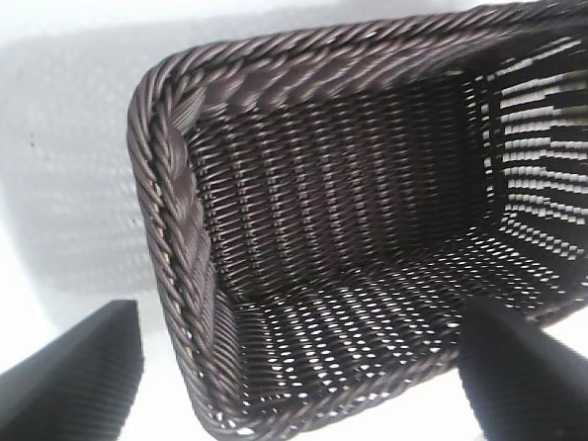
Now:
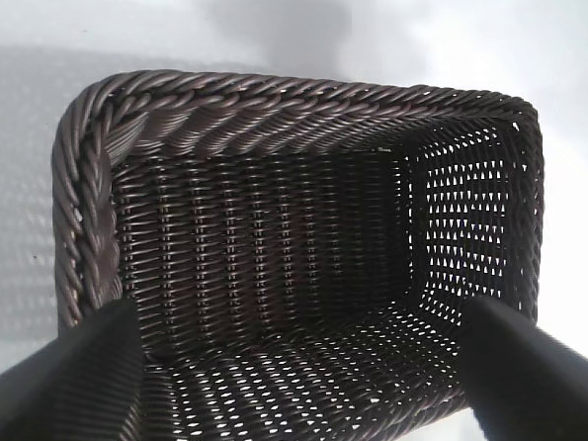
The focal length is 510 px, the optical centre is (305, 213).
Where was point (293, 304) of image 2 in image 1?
[369, 239]
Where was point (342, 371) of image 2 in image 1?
[420, 299]
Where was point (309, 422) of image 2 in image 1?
[390, 347]
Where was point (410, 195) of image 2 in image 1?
[484, 117]
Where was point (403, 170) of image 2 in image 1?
[475, 92]
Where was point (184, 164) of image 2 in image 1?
[250, 120]
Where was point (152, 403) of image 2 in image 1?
[249, 337]
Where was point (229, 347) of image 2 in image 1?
[313, 284]
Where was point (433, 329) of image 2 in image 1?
[515, 252]
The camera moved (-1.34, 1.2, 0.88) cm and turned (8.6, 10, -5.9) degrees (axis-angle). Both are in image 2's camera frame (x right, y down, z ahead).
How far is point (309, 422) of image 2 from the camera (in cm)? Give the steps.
In image 1: (390, 347)
Lens distortion: small
Corrected for the turn = (390, 347) rotated by (-8.6, -10, 5.9) degrees = (284, 435)
Disparity in x = 284 - 309 = -25 px
Pixels from centre = 284 - 305 = -21 px
Depth = (focal length · move right - pixels from centre · move ahead) / disparity = (510 · (-1.34) - (-21) · 0.88) / (-25) = (-683.4 - (-18.48)) / (-25) = -664.92 / (-25) = 26.6 cm
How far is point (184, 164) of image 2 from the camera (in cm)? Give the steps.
In image 1: (250, 120)
Lens distortion: small
Corrected for the turn = (250, 120) rotated by (-8.6, -10, 5.9) degrees = (165, 186)
Disparity in y = 186 - 164 = 22 px
Pixels from centre = 186 - 213 = -27 px
Depth = (focal length · move down - pixels from centre · move ahead) / disparity = (510 · 1.2 - (-27) · 0.88) / 22 = (612 - (-23.76)) / 22 = 635.76 / 22 = 28.9 cm
